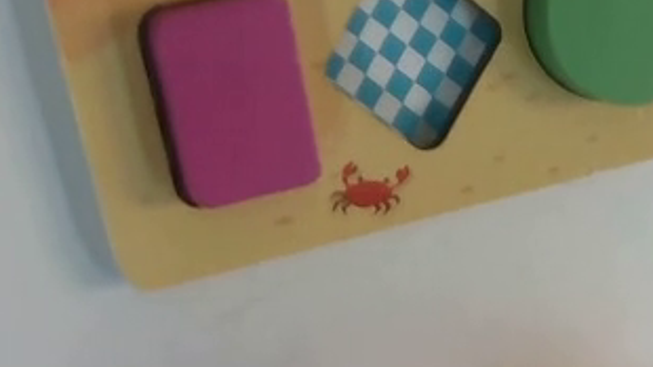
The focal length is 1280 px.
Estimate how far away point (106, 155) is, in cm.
21.2
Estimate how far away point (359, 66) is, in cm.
21.9
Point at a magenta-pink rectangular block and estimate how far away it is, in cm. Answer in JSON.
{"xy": [222, 53], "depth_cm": 20.7}
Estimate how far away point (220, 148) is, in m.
0.210
